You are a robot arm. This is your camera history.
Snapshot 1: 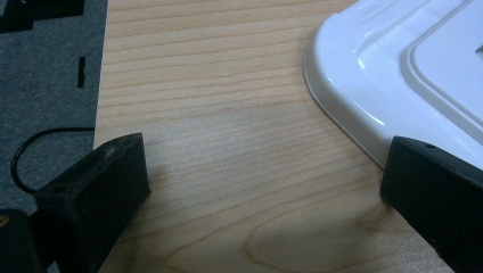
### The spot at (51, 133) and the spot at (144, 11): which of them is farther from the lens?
the spot at (51, 133)

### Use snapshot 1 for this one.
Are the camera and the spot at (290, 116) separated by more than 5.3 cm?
yes

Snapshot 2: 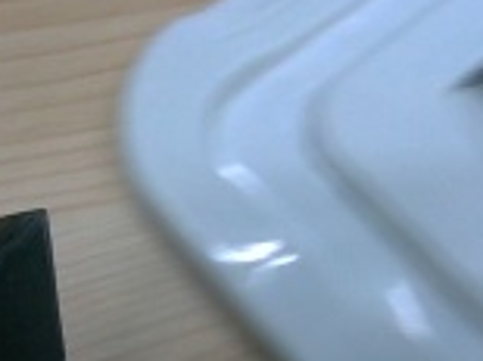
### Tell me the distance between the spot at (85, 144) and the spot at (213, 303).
5.1 cm

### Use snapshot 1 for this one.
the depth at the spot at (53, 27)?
99.5 cm

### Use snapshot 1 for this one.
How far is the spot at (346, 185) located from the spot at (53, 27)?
129.1 cm

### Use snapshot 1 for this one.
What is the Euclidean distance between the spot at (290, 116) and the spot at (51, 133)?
93.5 cm

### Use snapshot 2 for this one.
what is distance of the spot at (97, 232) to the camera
15.7 cm

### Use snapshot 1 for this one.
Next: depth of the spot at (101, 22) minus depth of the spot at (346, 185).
90.4 cm

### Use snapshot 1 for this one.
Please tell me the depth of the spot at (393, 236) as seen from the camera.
9.2 cm

